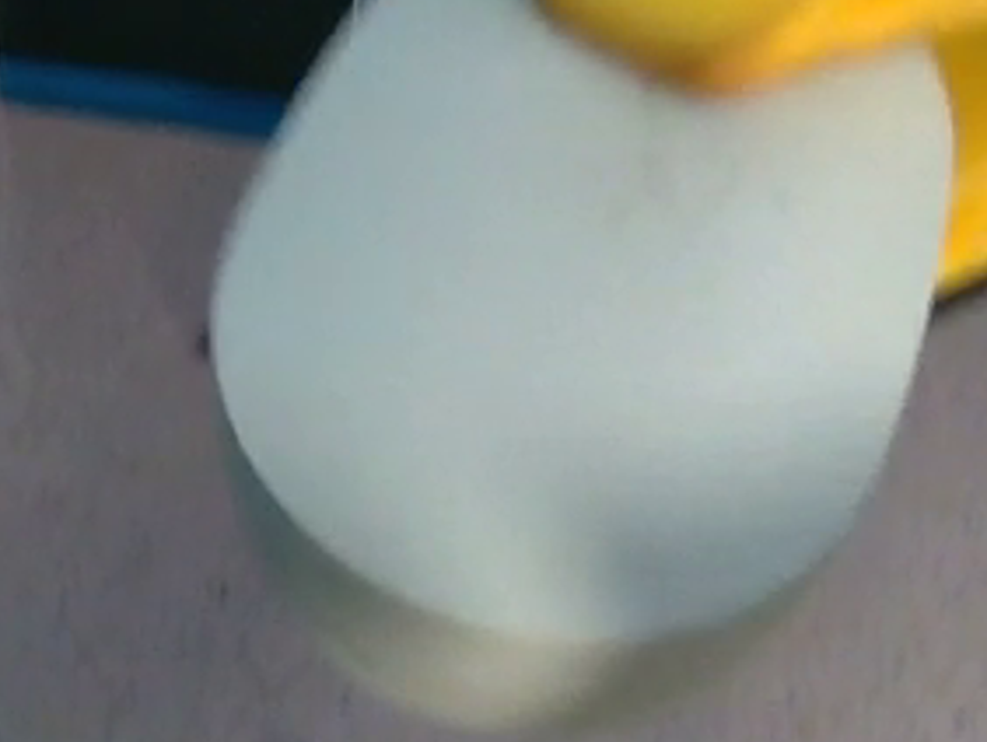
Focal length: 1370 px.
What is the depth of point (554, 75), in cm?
8.3
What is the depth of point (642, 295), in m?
0.075
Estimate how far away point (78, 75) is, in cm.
79.4
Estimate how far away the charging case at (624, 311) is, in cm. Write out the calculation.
Physical span: about 3.9 cm
Edge pixels: (265, 159), (893, 425)
Apparent span = sqrt((893 - 265)^2 + (425 - 159)^2) = 682 px
Depth = focal length * physical span / apparent span = 1370 * 3.9 / 682 = 7.8 cm
